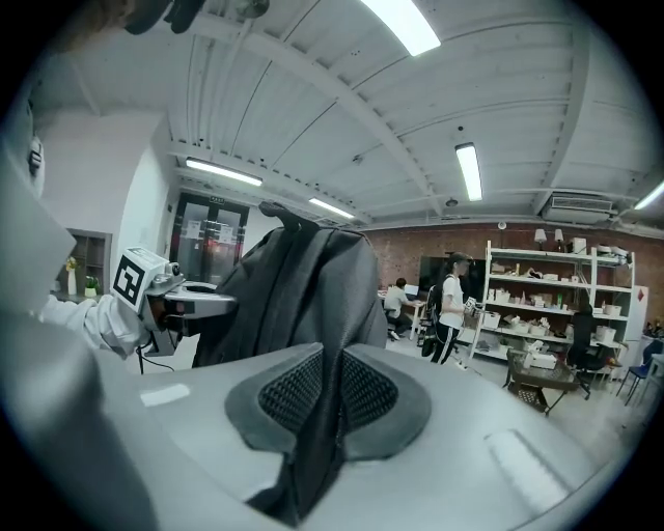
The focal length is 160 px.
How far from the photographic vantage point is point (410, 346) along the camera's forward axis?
2458 mm

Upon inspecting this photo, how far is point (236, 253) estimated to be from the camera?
3802mm

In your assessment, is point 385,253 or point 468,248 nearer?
point 468,248

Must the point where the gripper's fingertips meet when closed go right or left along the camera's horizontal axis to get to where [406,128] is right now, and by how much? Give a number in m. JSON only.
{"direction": "right", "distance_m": 0.816}

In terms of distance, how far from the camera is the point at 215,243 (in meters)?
3.44

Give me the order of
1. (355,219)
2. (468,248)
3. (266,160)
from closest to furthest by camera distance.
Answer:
(266,160) < (468,248) < (355,219)

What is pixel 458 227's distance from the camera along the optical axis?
109.36 inches

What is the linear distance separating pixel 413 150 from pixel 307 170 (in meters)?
1.69

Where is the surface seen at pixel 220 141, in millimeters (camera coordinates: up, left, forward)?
(1790, 1600, 1585)

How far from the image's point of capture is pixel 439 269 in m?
2.69

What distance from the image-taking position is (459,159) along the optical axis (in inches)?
43.84

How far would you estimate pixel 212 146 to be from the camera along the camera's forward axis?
151.5cm

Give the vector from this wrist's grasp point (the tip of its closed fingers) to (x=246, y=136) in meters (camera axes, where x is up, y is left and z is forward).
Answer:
(1.794, 1.141, 1.461)

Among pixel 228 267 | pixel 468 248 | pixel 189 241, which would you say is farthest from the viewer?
pixel 228 267

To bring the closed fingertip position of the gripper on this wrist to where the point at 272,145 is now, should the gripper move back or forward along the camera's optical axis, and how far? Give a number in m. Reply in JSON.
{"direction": "forward", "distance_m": 1.691}

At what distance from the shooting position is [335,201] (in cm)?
348.2

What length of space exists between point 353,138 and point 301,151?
791 millimetres

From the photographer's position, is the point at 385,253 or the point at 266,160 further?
the point at 385,253

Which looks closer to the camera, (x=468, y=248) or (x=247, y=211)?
(x=468, y=248)

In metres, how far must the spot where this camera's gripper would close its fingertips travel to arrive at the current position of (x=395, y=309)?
2.95

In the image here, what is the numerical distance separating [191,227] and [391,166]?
4.46 m

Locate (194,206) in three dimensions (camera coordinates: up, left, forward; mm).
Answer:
(1457, 3366, 2941)

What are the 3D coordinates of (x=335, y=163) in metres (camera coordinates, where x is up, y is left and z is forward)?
(1.604, -0.051, 2.166)

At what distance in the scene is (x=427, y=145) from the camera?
144.1cm

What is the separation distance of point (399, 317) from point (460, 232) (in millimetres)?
2220

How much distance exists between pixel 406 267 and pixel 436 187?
1957 mm

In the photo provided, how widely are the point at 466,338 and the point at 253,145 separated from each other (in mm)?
4992
